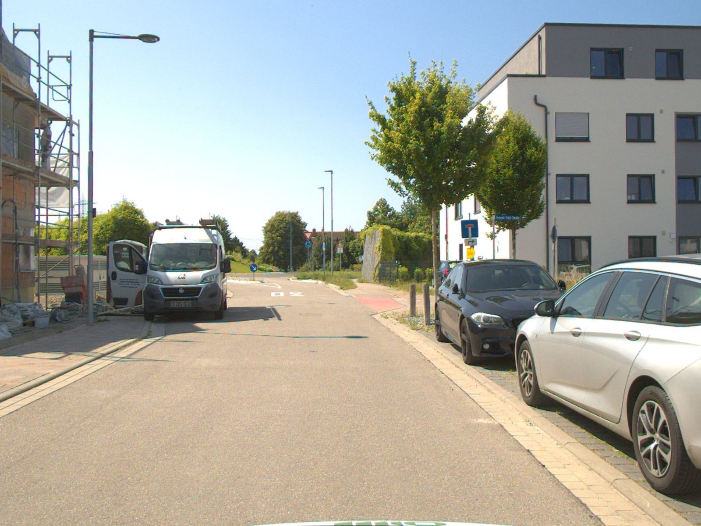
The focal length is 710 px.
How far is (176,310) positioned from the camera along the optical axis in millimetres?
18149

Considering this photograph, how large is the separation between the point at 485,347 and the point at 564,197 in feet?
85.3

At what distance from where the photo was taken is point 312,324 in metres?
17.3

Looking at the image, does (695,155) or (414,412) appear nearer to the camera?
(414,412)

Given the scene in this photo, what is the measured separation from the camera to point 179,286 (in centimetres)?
1809

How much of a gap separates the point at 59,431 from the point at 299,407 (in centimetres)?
231

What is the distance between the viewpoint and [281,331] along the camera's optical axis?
50.6 feet

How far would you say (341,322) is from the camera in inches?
698

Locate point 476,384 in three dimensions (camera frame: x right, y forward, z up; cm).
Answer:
(157, 883, -144)

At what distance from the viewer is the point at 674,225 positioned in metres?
34.4

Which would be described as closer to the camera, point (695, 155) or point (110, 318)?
point (110, 318)

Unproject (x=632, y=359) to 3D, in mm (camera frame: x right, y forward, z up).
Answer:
(1992, 4995, -647)

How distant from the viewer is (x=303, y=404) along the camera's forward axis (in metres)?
7.47

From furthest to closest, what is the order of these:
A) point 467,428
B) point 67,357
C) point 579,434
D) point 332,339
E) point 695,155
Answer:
1. point 695,155
2. point 332,339
3. point 67,357
4. point 467,428
5. point 579,434

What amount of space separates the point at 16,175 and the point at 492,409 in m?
18.0

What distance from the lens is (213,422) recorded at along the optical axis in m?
6.79

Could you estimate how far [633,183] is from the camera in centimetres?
3451

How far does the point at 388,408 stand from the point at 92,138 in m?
11.7

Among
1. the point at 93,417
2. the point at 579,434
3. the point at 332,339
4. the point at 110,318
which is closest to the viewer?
the point at 579,434

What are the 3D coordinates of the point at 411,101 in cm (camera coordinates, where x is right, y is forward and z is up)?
(149, 1727, 378)

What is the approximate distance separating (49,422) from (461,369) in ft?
18.1

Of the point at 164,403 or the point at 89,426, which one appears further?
the point at 164,403

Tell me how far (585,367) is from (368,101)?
43.2 ft
